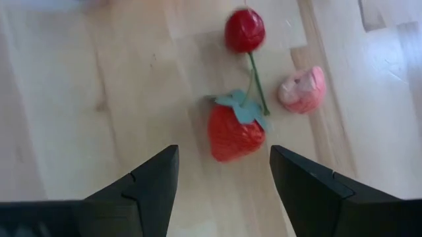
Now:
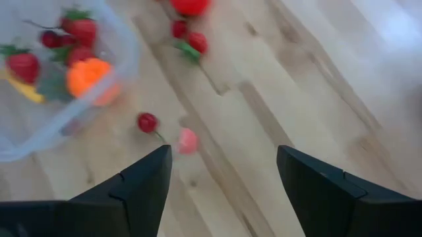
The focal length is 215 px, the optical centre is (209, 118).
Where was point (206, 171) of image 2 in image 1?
[311, 150]
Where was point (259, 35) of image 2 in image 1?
out of view
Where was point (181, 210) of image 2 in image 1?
[255, 203]
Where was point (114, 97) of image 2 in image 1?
out of view
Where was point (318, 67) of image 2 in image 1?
out of view
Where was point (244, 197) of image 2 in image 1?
hidden
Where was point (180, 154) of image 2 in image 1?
[278, 109]
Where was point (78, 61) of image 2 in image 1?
out of view
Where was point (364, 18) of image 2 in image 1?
out of view
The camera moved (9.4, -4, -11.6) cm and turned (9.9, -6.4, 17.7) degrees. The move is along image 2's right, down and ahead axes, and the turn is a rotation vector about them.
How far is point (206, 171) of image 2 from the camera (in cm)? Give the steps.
Match in image 1: (311, 150)
Lens distortion: small
Corrected for the turn = (311, 150) rotated by (-9.9, 6.4, -17.7) degrees = (357, 152)
Shift in x = 357 - 206 = 151 px
Pixels from centre = 357 - 209 = 148 px
Depth = (focal length * move right - pixels from centre * move ahead) / shift = (215 * 9.4 - 148 * (-11.6)) / 151 = (2021 - (-1716.8)) / 151 = 3737.8 / 151 = 24.8 cm
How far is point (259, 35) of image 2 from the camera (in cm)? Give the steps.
Match in image 1: out of view, so can't triangulate
Depth by eye ≈ 27.7 cm
